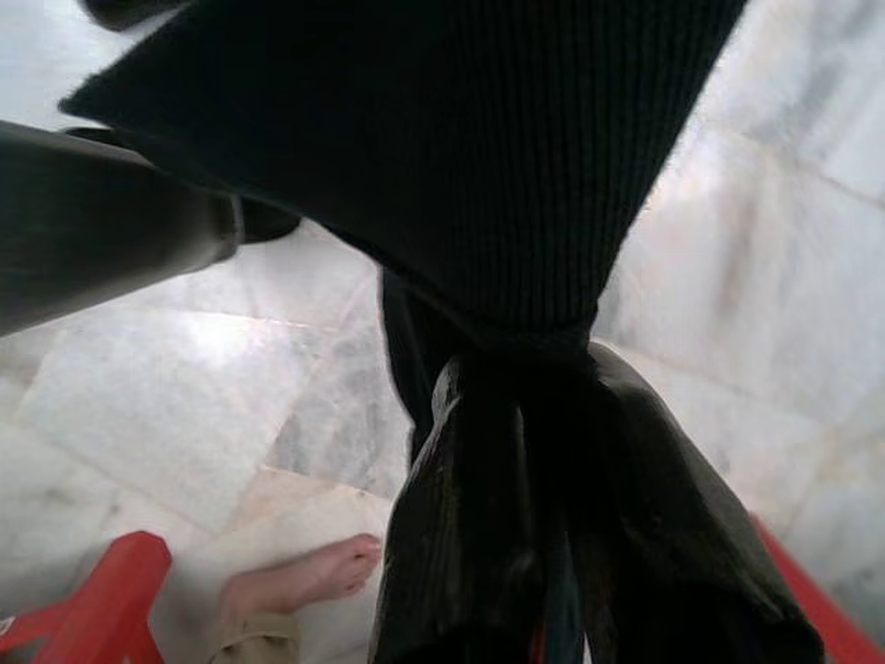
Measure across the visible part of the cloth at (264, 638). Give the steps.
True span ≈ 9.7 cm
Opposite edges: (213, 638), (299, 638)
Apparent span = 299 - 213 = 86 px
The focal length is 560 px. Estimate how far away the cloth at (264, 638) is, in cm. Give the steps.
Distance from the camera = focal length * true span / apparent span = 560 * 9.7 / 86 = 63.2 cm
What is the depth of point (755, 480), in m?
0.866
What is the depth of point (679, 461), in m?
0.062
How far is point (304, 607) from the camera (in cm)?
76.2
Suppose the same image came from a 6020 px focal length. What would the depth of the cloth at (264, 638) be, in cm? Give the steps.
Distance from the camera = focal length * true span / apparent span = 6020 * 9.7 / 86 = 679.0 cm
